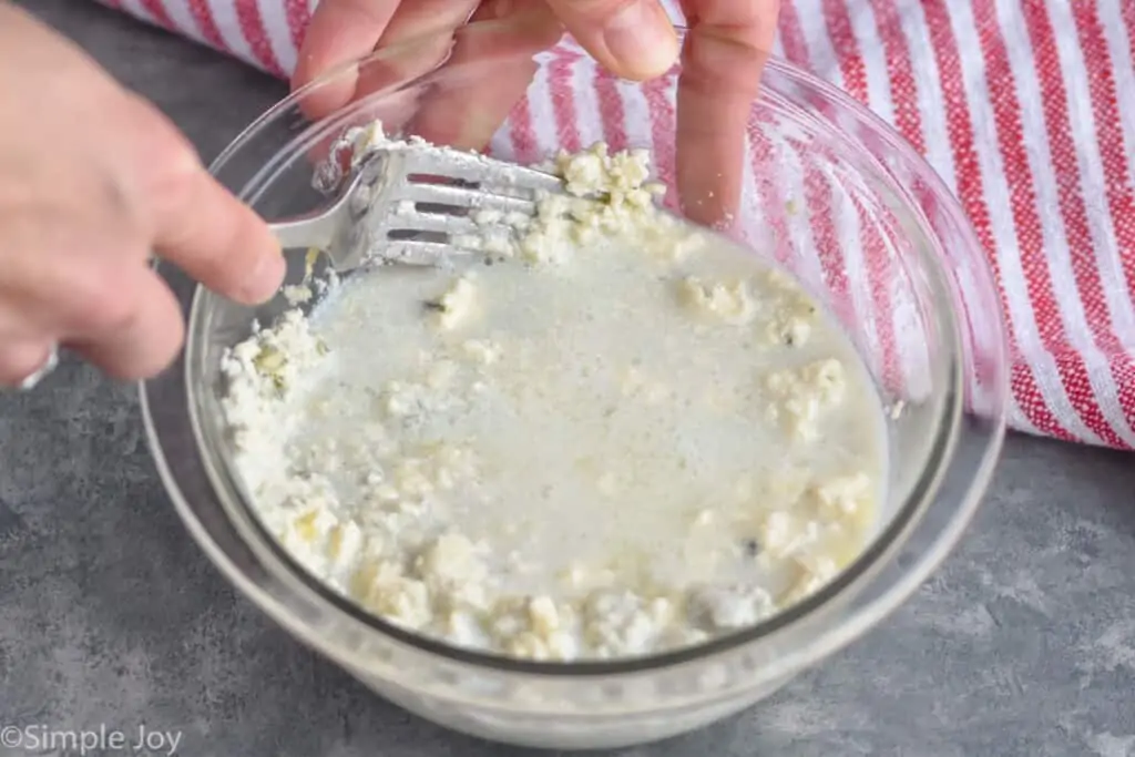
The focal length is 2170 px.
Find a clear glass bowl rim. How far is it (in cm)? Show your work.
Pixel: (656, 660)
Endpoints: (159, 469), (983, 489)
Apparent size = sqrt((983 - 159)^2 + (489 - 469)^2) = 824 px
Actual size: about 17.2 cm
Depth = focal length * actual size / apparent size = 2170 * 17.2 / 824 = 45.3 cm
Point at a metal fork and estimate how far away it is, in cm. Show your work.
Pixel: (416, 206)
Endpoints: (277, 236), (556, 177)
Apparent size = sqrt((556 - 277)^2 + (236 - 177)^2) = 285 px
Actual size: about 7.0 cm
Depth = focal length * actual size / apparent size = 2170 * 7.0 / 285 = 53.3 cm
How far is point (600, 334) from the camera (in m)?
0.534
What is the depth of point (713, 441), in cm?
51.1
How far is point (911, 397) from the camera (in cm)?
51.8
